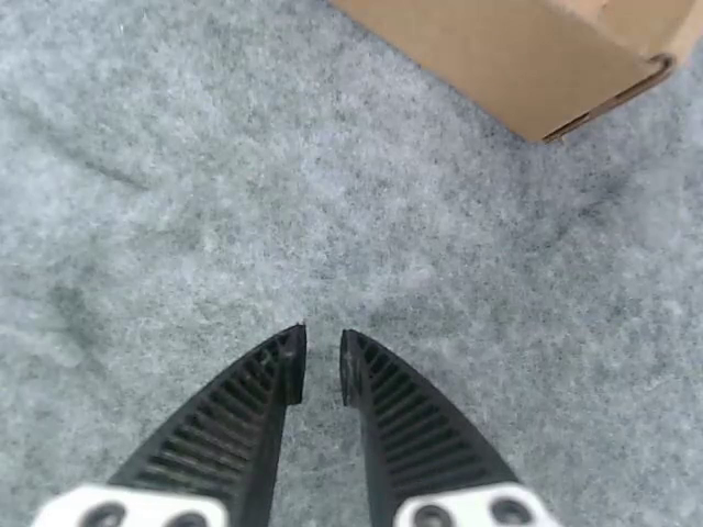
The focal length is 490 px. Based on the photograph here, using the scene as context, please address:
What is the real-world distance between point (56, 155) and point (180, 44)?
47 millimetres

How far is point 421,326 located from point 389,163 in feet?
0.164

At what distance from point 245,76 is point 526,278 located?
10.3 centimetres

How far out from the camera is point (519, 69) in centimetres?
12.9

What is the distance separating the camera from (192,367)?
5.31 inches

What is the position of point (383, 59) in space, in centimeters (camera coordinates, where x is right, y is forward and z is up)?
(0.7, 15.2, 6.3)

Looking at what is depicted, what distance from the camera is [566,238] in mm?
152

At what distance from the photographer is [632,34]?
0.113m

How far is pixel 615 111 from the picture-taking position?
15.8 centimetres

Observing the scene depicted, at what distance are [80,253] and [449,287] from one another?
0.341 ft

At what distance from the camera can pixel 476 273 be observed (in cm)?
14.9

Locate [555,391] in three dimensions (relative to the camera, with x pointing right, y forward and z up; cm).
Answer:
(5.8, 14.8, -3.8)

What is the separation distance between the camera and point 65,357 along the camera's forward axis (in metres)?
0.131

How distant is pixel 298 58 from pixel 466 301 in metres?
0.088

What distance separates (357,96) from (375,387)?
0.088 metres

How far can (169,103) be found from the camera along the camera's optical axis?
142mm

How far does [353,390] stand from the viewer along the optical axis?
11.4 cm

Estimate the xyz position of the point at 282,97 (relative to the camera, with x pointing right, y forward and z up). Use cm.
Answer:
(-2.3, 14.7, 5.0)
